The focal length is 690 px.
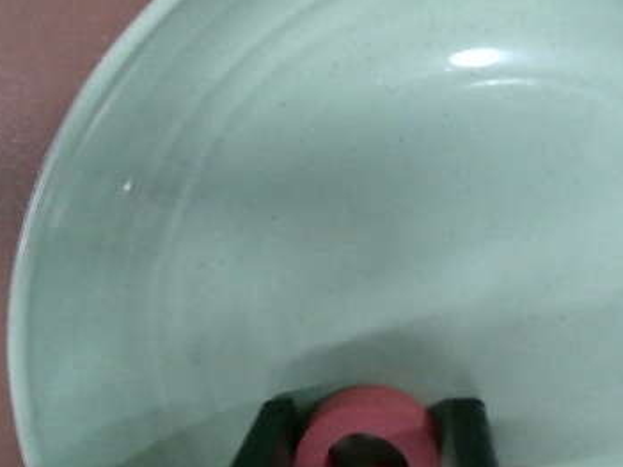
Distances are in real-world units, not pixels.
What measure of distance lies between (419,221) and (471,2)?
0.046 metres

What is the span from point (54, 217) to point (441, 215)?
2.93 inches

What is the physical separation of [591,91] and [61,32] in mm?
111

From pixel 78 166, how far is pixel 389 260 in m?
0.064

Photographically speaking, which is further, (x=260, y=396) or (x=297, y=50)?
(x=260, y=396)

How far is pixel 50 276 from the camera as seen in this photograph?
0.451 feet

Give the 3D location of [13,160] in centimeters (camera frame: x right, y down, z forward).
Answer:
(-6.4, -1.6, 15.8)

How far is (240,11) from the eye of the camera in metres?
0.127

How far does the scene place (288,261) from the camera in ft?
0.497

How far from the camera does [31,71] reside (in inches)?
6.03

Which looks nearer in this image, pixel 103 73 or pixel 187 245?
pixel 103 73

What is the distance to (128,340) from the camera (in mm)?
153

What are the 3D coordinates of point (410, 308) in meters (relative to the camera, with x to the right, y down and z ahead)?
(0.022, 0.016, 0.150)

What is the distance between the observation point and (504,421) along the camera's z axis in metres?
0.153

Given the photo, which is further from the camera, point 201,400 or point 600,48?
point 201,400

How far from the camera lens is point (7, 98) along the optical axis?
155 millimetres

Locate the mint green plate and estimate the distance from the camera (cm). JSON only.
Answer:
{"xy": [556, 114], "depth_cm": 13.5}

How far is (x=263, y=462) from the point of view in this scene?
0.453 feet
